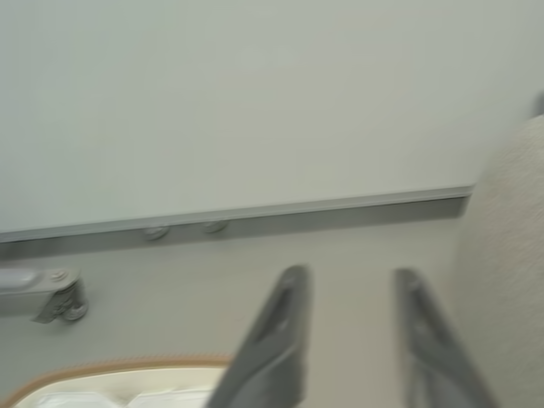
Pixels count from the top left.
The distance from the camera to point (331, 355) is 58 cm.
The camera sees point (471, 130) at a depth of 62 cm.
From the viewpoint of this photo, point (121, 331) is 70 cm away.
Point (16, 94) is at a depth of 67 cm.
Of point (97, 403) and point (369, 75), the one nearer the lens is point (97, 403).
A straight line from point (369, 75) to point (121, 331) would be 51 cm long.
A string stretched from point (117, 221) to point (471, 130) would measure 58 cm.
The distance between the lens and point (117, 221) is 79 cm.
